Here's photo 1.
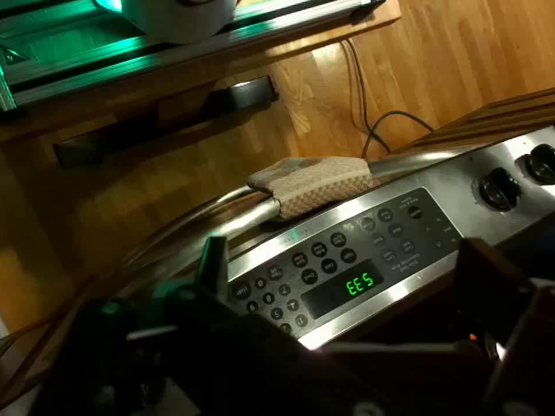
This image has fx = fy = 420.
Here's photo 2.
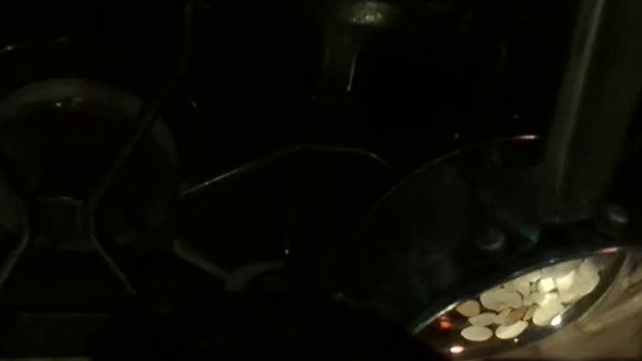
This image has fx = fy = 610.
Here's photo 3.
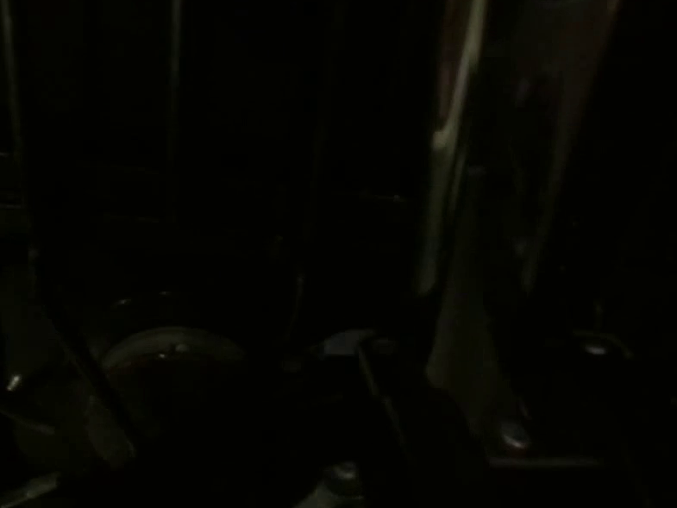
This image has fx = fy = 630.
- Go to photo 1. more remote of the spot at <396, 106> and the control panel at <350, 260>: spot at <396, 106>
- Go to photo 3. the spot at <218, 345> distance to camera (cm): 30.9
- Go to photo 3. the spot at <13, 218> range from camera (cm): 25.8
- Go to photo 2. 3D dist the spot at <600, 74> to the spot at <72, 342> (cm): 35.3
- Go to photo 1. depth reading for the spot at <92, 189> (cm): 109.4
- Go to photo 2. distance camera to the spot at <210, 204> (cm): 33.2
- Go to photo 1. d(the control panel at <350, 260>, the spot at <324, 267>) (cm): 3.1
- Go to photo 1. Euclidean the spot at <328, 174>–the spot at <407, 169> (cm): 10.3
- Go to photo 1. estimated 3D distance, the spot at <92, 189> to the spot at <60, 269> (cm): 22.2
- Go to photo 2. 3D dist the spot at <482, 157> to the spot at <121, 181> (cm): 17.5
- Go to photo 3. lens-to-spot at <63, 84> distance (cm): 22.7
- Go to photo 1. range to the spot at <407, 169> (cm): 55.7
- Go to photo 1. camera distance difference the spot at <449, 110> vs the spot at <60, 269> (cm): 39.2
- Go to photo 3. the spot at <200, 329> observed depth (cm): 30.3
